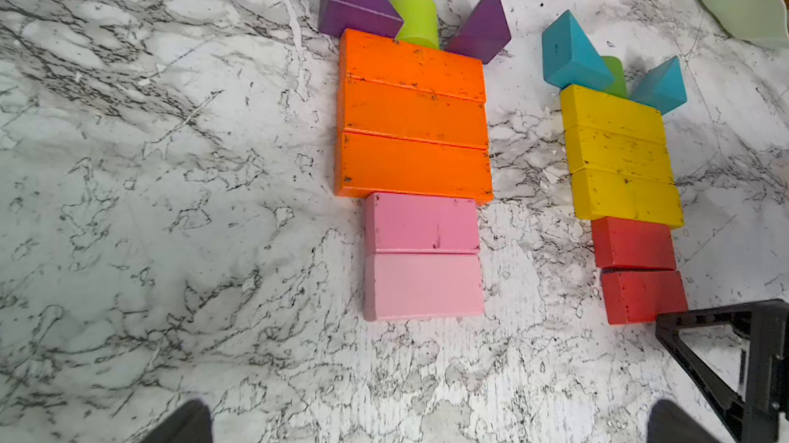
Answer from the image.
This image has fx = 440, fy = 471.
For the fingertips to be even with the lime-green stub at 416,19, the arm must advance 20.9 cm.
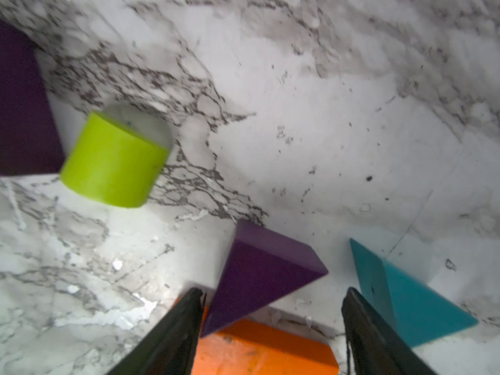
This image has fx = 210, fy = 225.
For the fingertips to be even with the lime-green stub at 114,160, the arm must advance 1.9 cm.
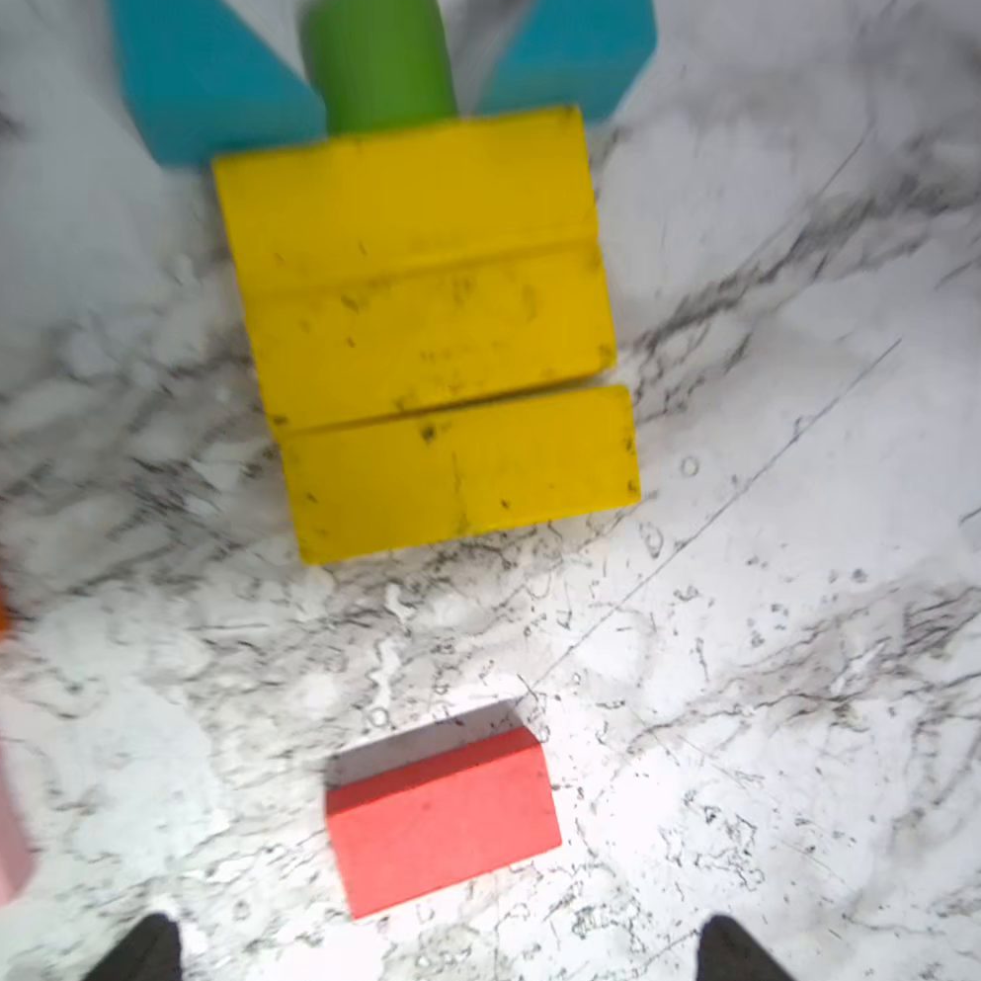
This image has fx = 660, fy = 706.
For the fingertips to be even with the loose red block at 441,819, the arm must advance 6.6 cm.
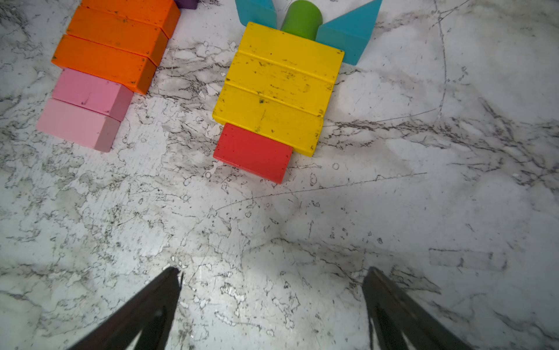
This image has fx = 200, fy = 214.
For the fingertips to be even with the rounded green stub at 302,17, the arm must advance 15.1 cm.
